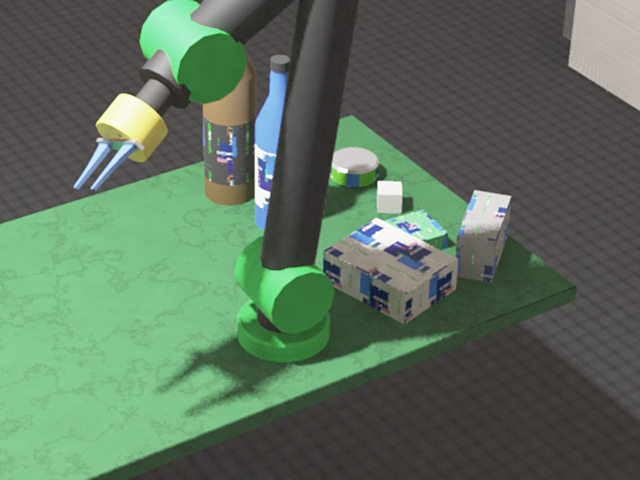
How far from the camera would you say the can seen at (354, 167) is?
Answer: 9.5 ft
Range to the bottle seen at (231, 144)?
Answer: 9.2 ft
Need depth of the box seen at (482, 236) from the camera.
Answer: 8.7 ft
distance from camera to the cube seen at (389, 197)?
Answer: 9.3 ft
